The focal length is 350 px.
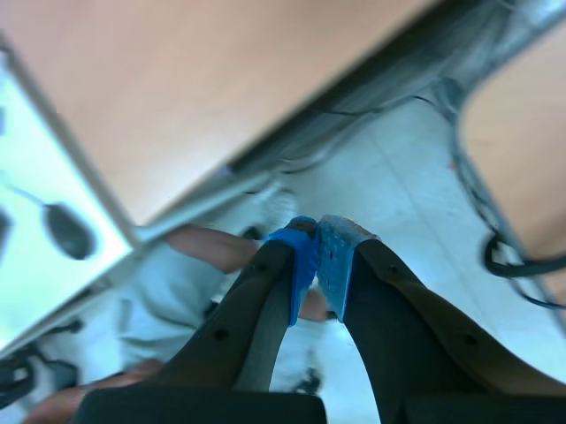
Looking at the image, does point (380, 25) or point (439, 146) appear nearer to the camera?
point (380, 25)

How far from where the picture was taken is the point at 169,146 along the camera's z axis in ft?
1.58

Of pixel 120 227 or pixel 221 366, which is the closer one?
pixel 221 366

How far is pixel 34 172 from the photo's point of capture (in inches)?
23.51

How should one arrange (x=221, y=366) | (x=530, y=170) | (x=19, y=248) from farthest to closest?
(x=19, y=248) > (x=530, y=170) > (x=221, y=366)

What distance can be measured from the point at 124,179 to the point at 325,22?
369 mm

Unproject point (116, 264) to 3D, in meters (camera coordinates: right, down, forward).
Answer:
(-0.293, 0.079, 0.597)

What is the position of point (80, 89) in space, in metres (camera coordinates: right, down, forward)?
(-0.306, -0.193, 0.512)

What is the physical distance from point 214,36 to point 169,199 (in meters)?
0.23

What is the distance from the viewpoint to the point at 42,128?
55.6cm

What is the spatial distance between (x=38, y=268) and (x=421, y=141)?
0.96 metres

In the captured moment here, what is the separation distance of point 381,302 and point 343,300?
24mm

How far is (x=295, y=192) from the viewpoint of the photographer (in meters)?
1.14

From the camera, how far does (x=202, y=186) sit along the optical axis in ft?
1.62

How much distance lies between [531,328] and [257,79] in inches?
41.55

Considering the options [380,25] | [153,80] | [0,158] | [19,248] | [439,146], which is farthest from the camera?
[439,146]

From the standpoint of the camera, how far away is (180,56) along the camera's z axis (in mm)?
431

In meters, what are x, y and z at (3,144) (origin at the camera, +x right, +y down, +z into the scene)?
(-0.497, -0.131, 0.605)

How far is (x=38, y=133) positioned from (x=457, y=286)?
3.552 feet

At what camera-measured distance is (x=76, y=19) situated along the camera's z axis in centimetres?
47.6

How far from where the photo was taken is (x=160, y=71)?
1.475 feet

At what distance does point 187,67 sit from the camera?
0.43 m

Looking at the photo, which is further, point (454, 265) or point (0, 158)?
point (454, 265)
